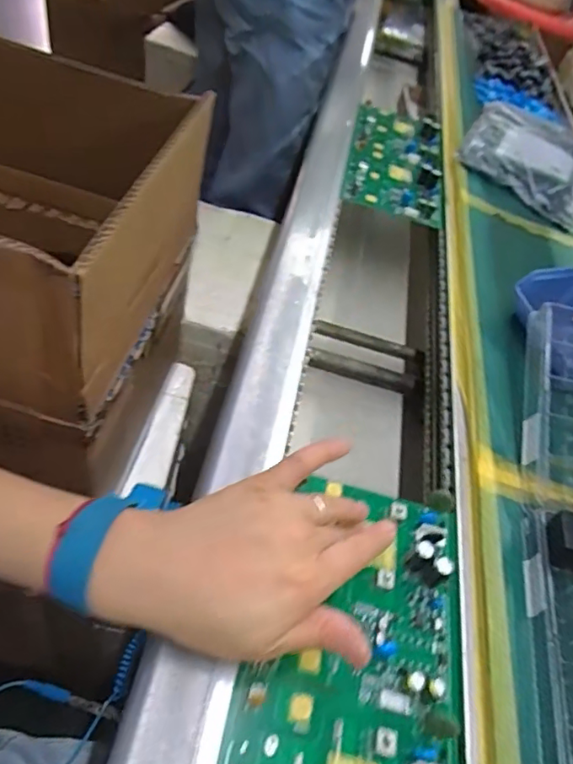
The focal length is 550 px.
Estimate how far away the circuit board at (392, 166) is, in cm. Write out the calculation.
Edge pixels: (361, 105), (441, 228)
True span ~ 18.6 cm
Span in the image = sqrt((441 - 361)**2 + (228 - 105)**2) = 147 px
Distance = focal length * true span / span in the image = 550 * 18.6 / 147 = 69.6 cm
